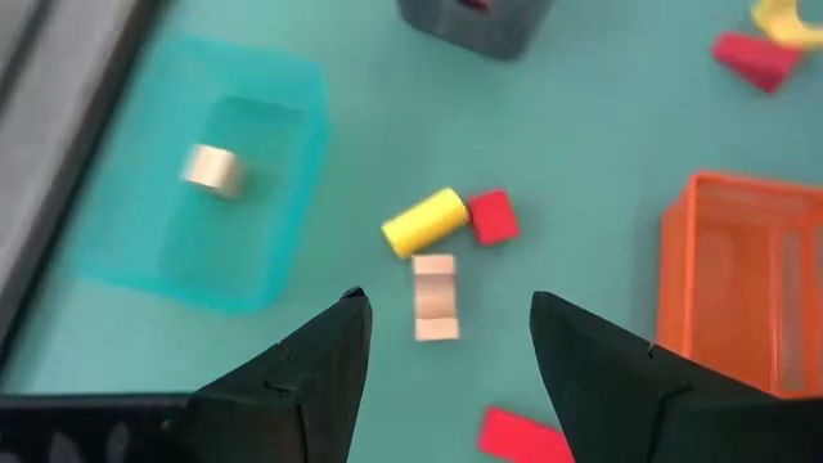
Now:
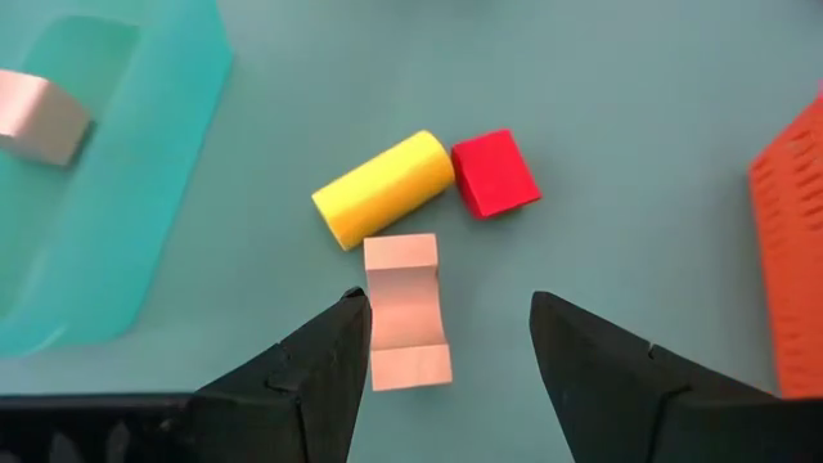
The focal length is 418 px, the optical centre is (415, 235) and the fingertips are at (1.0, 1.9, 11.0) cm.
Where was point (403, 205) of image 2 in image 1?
[436, 235]
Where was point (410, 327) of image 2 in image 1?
[436, 308]
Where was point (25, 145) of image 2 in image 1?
[218, 191]
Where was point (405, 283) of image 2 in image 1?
[435, 282]
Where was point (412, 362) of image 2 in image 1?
[436, 326]
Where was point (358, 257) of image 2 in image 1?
[407, 265]
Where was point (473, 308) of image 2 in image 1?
[476, 298]
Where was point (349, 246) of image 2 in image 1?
[402, 258]
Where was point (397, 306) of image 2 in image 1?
[429, 295]
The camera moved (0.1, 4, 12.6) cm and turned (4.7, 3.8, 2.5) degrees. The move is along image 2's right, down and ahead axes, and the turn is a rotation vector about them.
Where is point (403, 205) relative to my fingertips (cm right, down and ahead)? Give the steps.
In image 1: (436, 235)
Lens distortion: small
Without the rotation = (436, 235) rotated by (-4.7, -3.8, -2.5) degrees = (409, 269)
Disparity in y = 269 - 205 = 64 px
Pixels from centre = 269 - 235 = 34 px
Depth = (focal length × move down - pixels from centre × move ahead) / disparity = (418 × 4 - 34 × 12.6) / 64 = (1672 - 428.4) / 64 = 1243.6 / 64 = 19.4 cm
Right of the camera = (x - centre x) × depth / focal length = (403 - 415) × 19.4 / 418 = -0.6 cm
Down from the camera = (y - centre y) × depth / focal length = (205 - 235) × 19.4 / 418 = -1.4 cm
Offset = (right, down, depth) - fingertips = (-0.6, -1.4, 19.4) - (1.0, 1.9, 11.0) = (-1.6, -3.3, 8.4) cm
Between the fingers? no
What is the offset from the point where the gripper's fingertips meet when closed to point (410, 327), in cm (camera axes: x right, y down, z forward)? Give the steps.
In image 1: (436, 308)
Lens distortion: small, but there's too little parallax to triangulate reliably
Depth by eye ≈ 17.2 cm
Right of the camera = (x - centre x) × depth / focal length = (410 - 415) × 17.2 / 418 = -0.2 cm
Down from the camera = (y - centre y) × depth / focal length = (327 - 235) × 17.2 / 418 = 3.8 cm
Offset = (right, down, depth) - fingertips = (-0.2, 3.8, 17.2) - (1.0, 1.9, 11.0) = (-1.2, 1.9, 6.2) cm
Between the fingers? no
